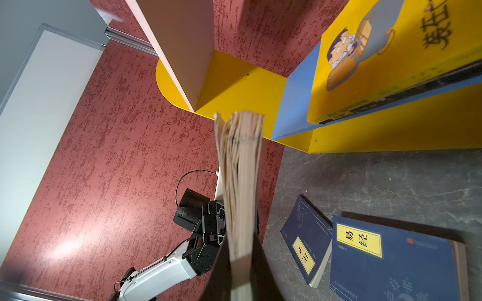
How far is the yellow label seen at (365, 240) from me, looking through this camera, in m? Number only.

0.281

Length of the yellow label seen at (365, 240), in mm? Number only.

84

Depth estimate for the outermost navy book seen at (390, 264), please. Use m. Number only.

0.238

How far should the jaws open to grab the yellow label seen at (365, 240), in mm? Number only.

32

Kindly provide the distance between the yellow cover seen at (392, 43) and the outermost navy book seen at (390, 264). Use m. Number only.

0.269

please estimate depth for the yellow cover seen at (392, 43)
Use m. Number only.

0.145

